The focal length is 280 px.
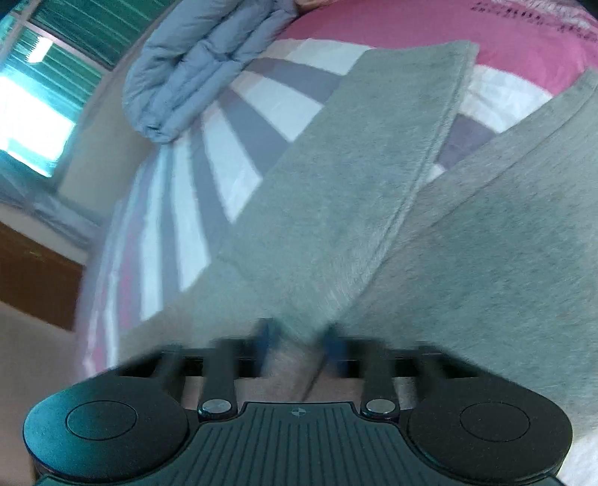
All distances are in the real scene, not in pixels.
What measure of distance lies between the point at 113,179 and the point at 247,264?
1640mm

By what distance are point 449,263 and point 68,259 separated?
90.42 inches

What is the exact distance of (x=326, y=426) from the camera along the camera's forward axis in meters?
0.052

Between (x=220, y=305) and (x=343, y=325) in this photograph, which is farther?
(x=220, y=305)

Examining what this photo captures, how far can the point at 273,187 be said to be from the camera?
251 millimetres

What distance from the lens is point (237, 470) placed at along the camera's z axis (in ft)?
0.126

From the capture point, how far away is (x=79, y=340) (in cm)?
73.9

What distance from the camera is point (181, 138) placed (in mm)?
612

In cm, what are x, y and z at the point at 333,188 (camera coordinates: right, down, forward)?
(2.6, -5.3, 20.1)

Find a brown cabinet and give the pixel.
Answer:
(34, 277)

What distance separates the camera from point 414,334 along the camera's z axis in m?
0.127

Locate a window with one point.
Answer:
(34, 94)

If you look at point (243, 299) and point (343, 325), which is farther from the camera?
point (243, 299)

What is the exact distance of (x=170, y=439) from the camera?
1.69 inches

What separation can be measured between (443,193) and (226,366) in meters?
0.143

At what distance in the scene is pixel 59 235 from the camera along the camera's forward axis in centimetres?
141.4

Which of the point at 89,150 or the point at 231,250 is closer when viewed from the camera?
the point at 231,250

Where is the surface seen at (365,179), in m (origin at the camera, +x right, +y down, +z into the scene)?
(0.047, -0.056, 0.185)

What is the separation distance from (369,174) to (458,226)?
0.076 metres
